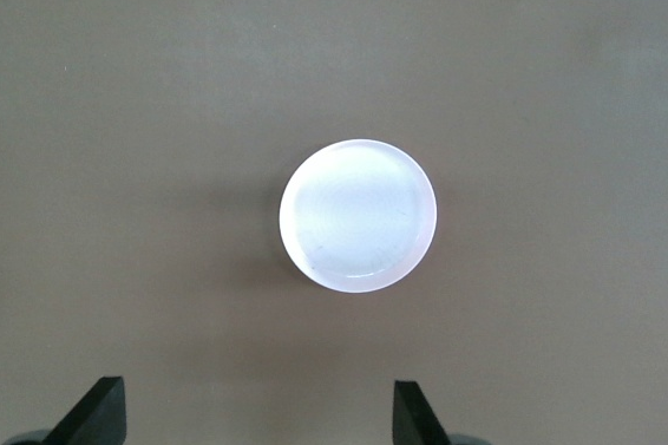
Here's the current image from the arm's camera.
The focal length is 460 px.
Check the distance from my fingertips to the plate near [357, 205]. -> 16.0 inches.
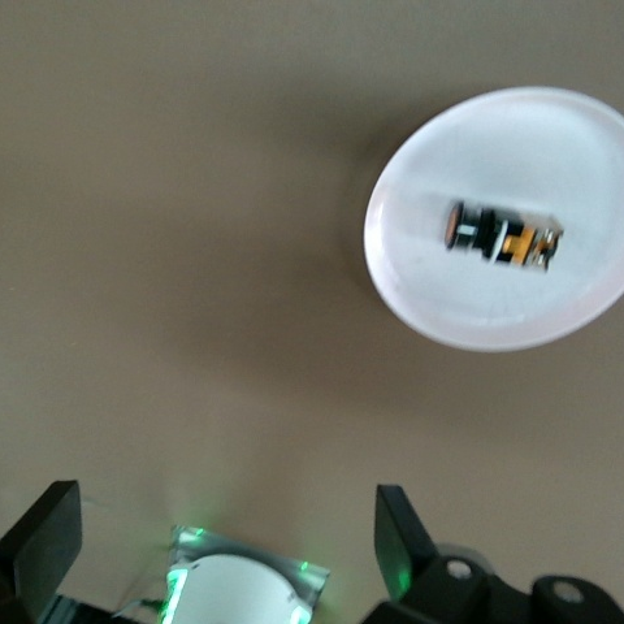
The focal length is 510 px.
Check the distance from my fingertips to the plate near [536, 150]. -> 11.7 inches.
